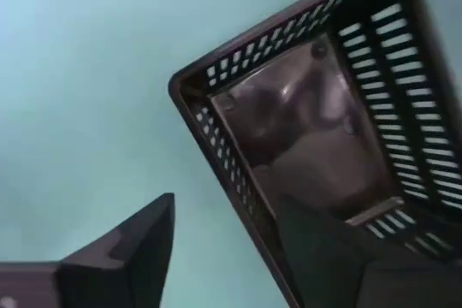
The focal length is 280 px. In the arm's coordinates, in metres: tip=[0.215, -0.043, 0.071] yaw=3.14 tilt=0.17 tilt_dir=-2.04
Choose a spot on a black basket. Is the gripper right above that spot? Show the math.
Black basket: pixel (379, 31)
Spot straight below the gripper: (221, 190)
Gap right in the picture ≈ 0.082 m
Gap up in the picture ≈ 0.074 m
Picture right, in the arm's axes = (cos(yaw), sin(yaw)) = (cos(3.14), sin(3.14)) = (-1.000, 0.002)
Picture up, in the arm's axes = (-sin(yaw), cos(yaw)) = (-0.002, -1.000)
Move = gap right × picture right + gap up × picture up = 0.082 × (-1.000, 0.002) + 0.074 × (-0.002, -1.000) = (-0.082, -0.074) m
New position = tip + move = (0.215, -0.043) + (-0.082, -0.074) = (0.133, -0.117) m
Distance to move = √((-0.082)² + (-0.074)²) = 0.110 m
Lined up (within 0.02 m)? 0.110 ≥ 0.02, so no
